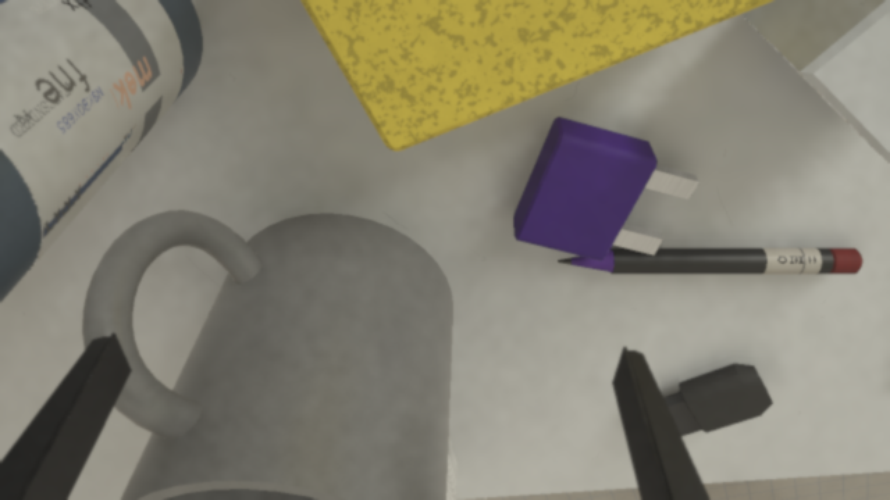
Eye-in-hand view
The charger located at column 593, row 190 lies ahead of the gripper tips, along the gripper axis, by 79 millimetres.
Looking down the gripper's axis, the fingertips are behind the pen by 83 millimetres.
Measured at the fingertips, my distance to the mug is 56 millimetres.
